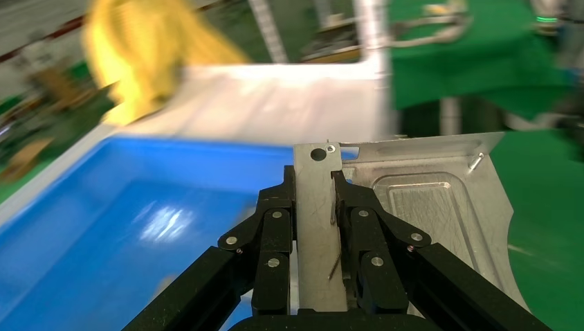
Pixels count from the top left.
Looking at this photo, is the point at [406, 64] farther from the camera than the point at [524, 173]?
Yes.
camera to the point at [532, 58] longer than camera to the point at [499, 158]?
Yes.
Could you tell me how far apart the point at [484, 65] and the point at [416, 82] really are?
251 millimeters.
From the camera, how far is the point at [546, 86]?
1112 millimeters.
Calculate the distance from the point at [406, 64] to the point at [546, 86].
508 millimeters.
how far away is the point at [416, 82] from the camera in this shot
1284 millimeters.
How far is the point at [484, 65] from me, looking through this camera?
1157 millimeters.
